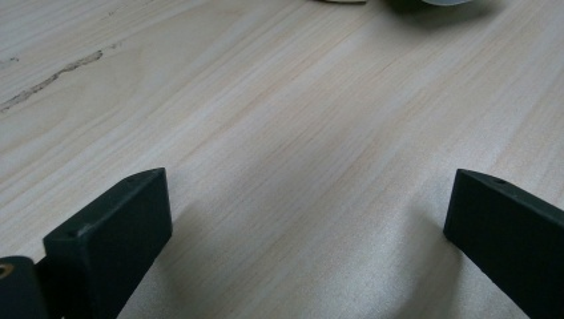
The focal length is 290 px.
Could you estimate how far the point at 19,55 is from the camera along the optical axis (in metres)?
0.138

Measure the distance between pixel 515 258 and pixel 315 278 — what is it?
5.4 cm

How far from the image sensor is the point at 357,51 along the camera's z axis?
138 millimetres

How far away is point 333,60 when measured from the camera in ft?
0.444

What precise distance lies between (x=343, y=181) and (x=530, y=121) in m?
0.085

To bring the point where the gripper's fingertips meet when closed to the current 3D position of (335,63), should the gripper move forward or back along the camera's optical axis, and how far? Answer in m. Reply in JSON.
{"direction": "forward", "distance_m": 0.021}

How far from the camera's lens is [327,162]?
11.2 cm

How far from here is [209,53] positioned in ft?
0.451

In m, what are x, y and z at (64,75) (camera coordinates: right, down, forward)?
(-0.100, -0.039, 0.132)

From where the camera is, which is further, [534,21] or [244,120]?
[534,21]

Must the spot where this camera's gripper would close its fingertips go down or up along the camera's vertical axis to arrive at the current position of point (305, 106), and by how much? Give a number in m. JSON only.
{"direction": "up", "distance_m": 0.030}

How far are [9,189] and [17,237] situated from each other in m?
0.020

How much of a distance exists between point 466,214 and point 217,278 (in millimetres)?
77

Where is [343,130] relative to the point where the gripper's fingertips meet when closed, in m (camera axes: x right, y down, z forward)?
(0.016, -0.019, 0.005)

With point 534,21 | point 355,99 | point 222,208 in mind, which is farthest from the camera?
point 534,21

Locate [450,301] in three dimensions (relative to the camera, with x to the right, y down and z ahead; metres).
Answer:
(0.053, 0.045, 0.091)

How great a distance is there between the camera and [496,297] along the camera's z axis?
0.298ft

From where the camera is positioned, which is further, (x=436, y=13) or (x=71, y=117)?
(x=436, y=13)

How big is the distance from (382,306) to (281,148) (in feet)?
0.213

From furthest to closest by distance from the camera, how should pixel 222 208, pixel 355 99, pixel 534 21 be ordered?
pixel 534 21 → pixel 355 99 → pixel 222 208

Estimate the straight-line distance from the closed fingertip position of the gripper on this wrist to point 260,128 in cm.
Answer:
2.8

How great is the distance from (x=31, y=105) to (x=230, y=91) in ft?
0.284

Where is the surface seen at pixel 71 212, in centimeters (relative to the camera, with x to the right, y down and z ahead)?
(-7.6, 1.9, 10.4)

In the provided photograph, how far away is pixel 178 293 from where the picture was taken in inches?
3.63

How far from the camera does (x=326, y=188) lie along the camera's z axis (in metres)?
0.108

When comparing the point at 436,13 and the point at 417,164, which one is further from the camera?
the point at 436,13

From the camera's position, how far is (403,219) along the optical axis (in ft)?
0.335
